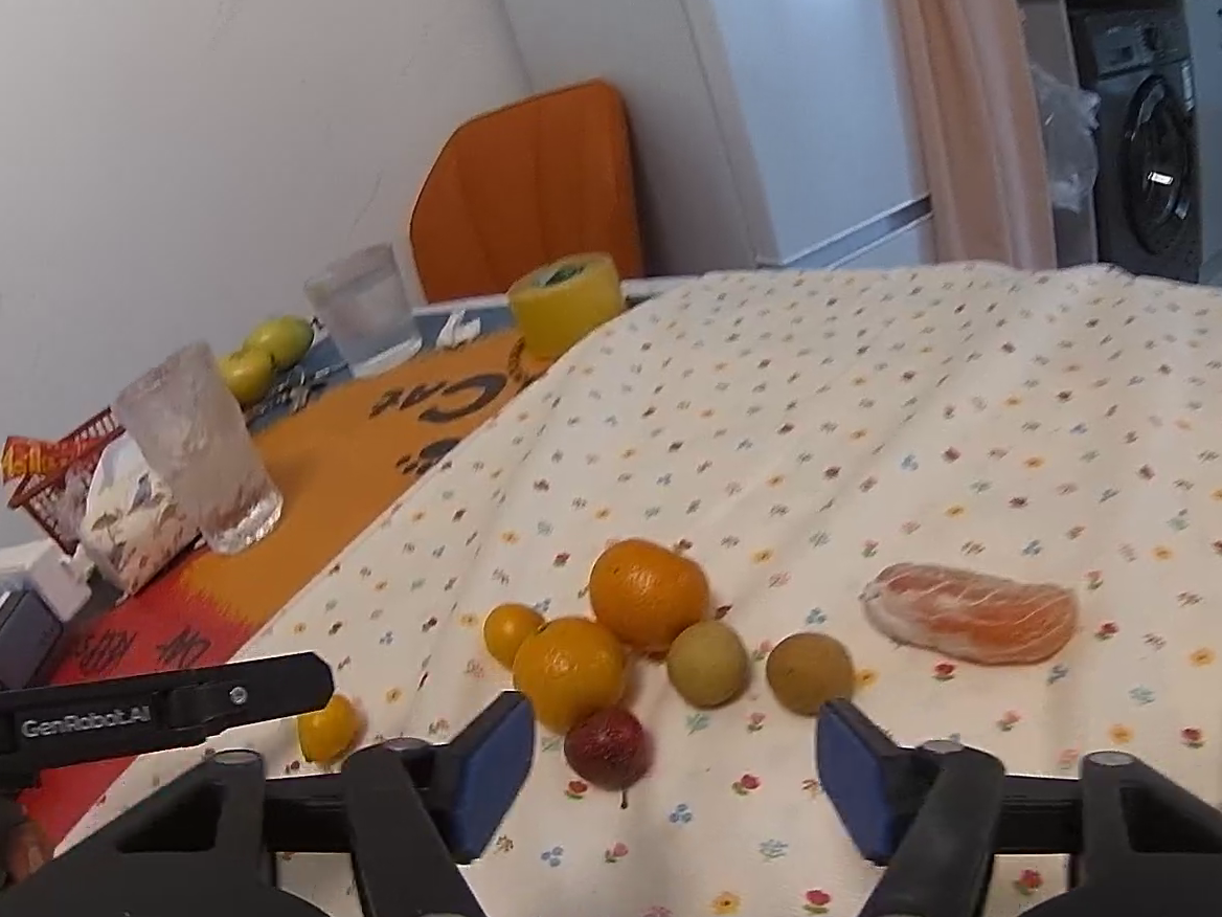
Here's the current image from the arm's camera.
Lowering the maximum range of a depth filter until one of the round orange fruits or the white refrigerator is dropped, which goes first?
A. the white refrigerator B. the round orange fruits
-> A
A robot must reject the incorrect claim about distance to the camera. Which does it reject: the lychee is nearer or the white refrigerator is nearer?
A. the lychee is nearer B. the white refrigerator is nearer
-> B
